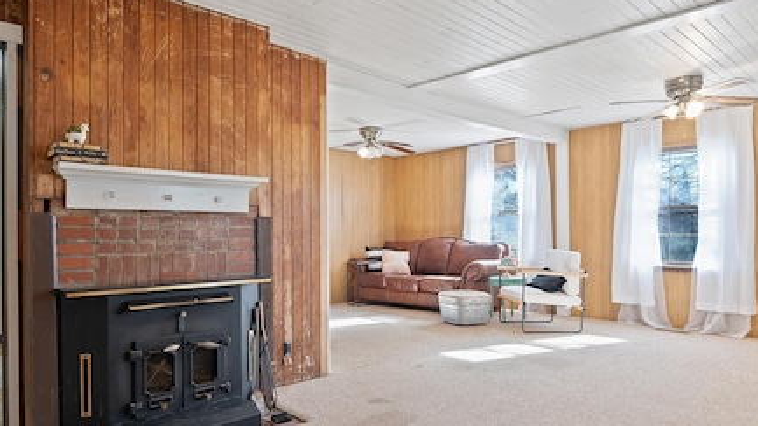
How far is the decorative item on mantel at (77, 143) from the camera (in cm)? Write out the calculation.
Edges: (46, 151), (107, 152)
Real size ~ 30.3 cm
Apparent size = sqrt((107 - 46)**2 + (152 - 151)**2) = 61 px
Focal length ~ 530 px
Distance from the camera = focal length * real size / apparent size = 530 * 30.3 / 61 = 263.3 cm
